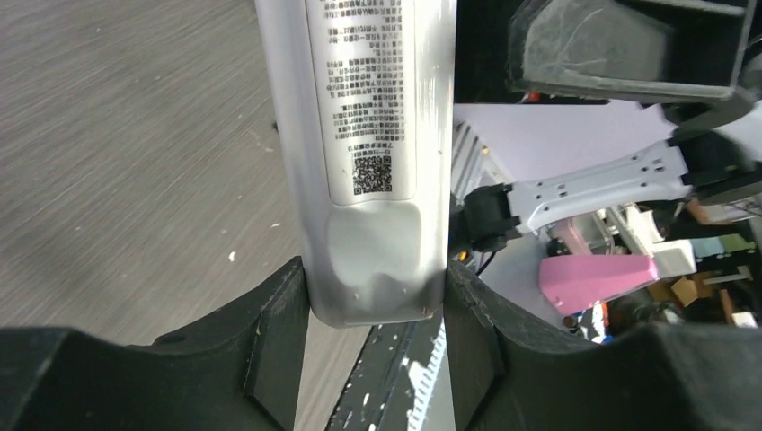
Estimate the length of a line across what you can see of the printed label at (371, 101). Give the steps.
Physical size ~ 2.4 cm
Edge pixels: (318, 102), (414, 101)
Size in pixels = sqrt((414 - 318)**2 + (102 - 101)**2) = 96 px
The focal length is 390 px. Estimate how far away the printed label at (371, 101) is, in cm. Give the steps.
Distance from the camera = focal length * physical size / size in pixels = 390 * 2.4 / 96 = 9.8 cm
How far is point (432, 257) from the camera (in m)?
0.122
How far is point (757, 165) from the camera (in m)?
0.385
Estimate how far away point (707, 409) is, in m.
0.032
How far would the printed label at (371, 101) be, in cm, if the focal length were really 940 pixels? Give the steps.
Distance from the camera = focal length * physical size / size in pixels = 940 * 2.4 / 96 = 23.5 cm
